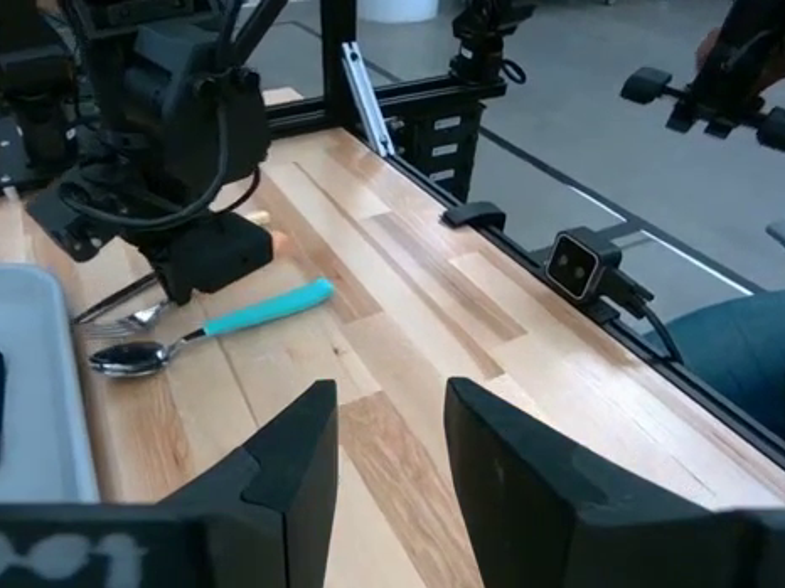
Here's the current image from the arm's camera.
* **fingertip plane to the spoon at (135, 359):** 25.7 centimetres
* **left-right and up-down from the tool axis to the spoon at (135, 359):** left by 16.3 centimetres; down by 11.2 centimetres
